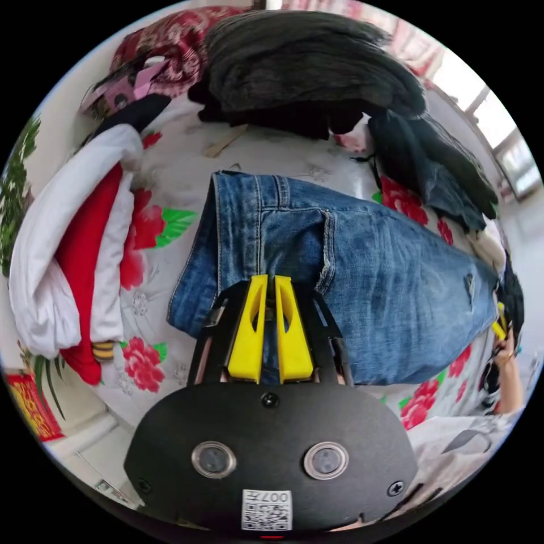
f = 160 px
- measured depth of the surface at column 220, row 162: 9.0 inches
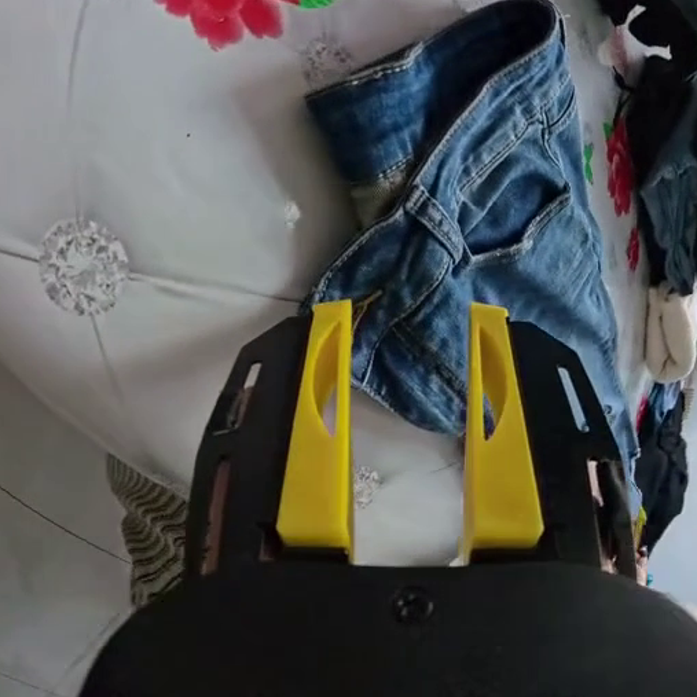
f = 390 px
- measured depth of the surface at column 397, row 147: 6.6 inches
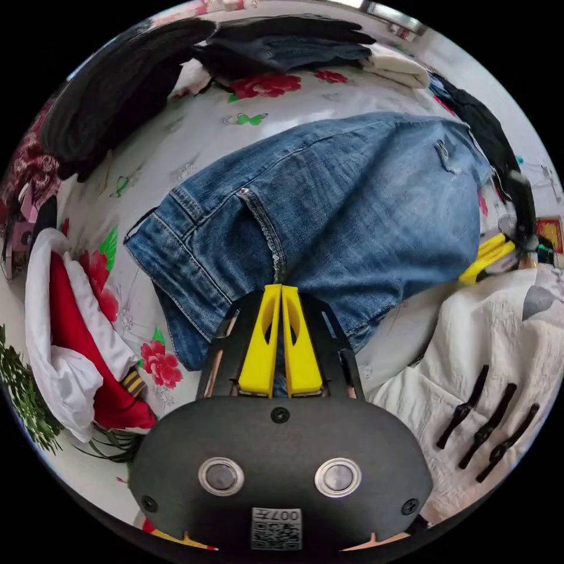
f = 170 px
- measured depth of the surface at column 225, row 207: 5.8 inches
